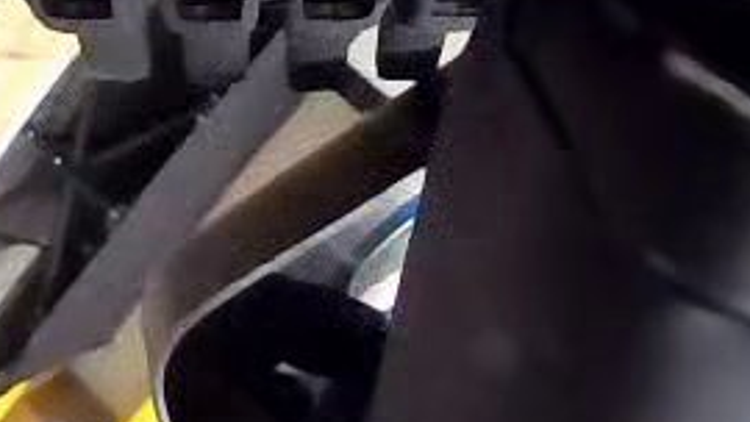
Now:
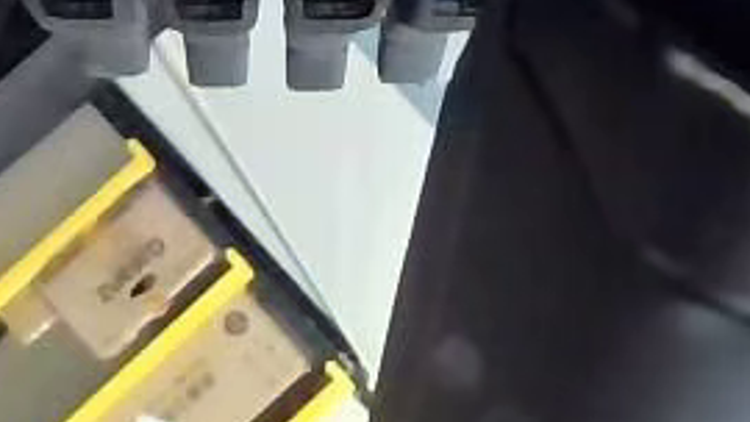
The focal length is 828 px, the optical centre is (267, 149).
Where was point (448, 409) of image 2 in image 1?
on the gripper
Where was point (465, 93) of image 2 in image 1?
on the gripper
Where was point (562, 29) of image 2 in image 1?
on the gripper
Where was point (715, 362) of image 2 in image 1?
on the gripper
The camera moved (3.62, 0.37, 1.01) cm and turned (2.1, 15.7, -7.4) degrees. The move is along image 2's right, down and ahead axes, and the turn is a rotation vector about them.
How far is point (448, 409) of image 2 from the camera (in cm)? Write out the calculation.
Match in image 1: it moves with the camera, so can't triangulate
Depth by eye: about 6.2 cm
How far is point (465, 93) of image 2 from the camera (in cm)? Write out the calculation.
Match in image 1: it moves with the camera, so can't triangulate
Depth by eye: about 6.2 cm
